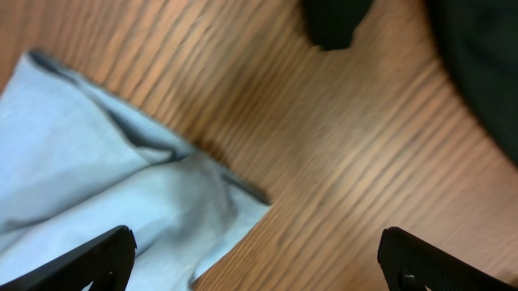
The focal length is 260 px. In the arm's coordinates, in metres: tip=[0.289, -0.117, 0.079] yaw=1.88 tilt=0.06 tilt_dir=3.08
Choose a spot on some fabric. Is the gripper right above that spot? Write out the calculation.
Fabric: pixel (101, 172)
Where the gripper would land: (254, 148)
Gap right in the picture ≈ -0.106 m
Gap up in the picture ≈ -0.017 m
Picture right, in the arm's axes = (cos(yaw), sin(yaw)) = (cos(1.88), sin(1.88)) = (-0.304, 0.953)
Picture up, in the arm's axes = (-sin(yaw), cos(yaw)) = (-0.953, -0.304)
Move = gap right × picture right + gap up × picture up = -0.106 × (-0.304, 0.953) + (-0.017) × (-0.953, -0.304) = (0.048, -0.096) m
Target = tip + move = (0.289, -0.117) + (0.048, -0.096) = (0.337, -0.213) m
Distance to move = √(0.048² + (-0.096)²) = 0.107 m
Lined up (within 0.02 m)? 0.107 ≥ 0.02, so no
